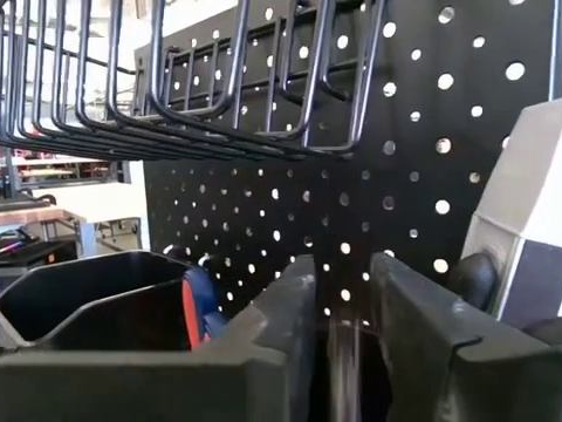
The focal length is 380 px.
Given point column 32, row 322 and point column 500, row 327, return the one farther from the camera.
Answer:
point column 32, row 322
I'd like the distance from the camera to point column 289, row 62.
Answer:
approx. 8.0 inches
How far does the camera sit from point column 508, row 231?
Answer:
approx. 3.8 inches
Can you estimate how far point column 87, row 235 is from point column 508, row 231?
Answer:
approx. 122.8 inches
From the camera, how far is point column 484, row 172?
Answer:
approx. 5.6 inches
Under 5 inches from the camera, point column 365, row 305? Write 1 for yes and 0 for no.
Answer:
0
